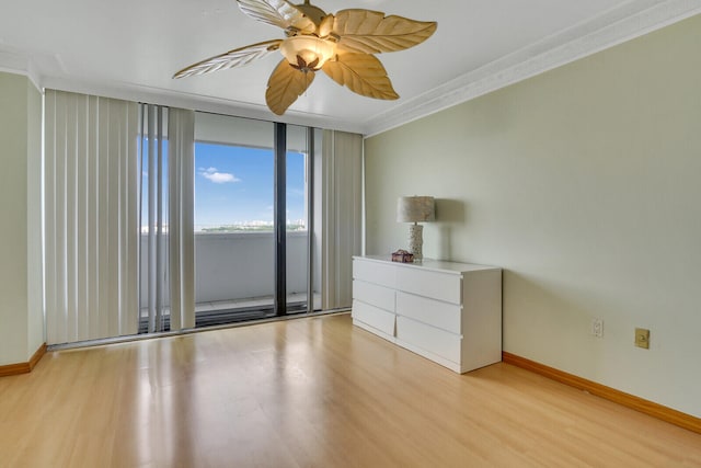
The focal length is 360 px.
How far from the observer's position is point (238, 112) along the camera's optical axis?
3.92 metres

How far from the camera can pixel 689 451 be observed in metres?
1.81

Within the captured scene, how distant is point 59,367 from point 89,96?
234 centimetres

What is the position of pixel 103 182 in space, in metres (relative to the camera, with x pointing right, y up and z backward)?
(-2.28, 0.48, -3.33)

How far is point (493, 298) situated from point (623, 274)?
0.92 meters

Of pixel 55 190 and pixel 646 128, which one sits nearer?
pixel 646 128

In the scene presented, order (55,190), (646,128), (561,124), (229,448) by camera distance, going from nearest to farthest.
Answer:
(229,448) < (646,128) < (561,124) < (55,190)

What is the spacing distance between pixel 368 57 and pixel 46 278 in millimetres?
3290

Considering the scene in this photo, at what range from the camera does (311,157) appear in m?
4.50

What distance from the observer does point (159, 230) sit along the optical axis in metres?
3.62

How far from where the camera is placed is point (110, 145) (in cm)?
336

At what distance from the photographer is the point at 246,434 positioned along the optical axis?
1.96m

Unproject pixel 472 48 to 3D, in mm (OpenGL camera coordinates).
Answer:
(879, 1332, -2600)

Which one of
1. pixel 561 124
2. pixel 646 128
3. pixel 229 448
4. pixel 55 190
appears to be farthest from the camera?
pixel 55 190

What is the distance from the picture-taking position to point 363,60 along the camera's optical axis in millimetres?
1858

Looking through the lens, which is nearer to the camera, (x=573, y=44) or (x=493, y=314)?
(x=573, y=44)

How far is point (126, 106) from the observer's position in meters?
3.42

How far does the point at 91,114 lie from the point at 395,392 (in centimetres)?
353

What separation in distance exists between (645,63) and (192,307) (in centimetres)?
418

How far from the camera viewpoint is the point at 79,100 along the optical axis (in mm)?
3236

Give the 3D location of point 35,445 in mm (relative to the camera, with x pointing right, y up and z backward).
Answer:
(-1620, -1087, -1857)

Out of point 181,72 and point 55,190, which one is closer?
point 181,72

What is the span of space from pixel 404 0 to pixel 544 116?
1397 millimetres
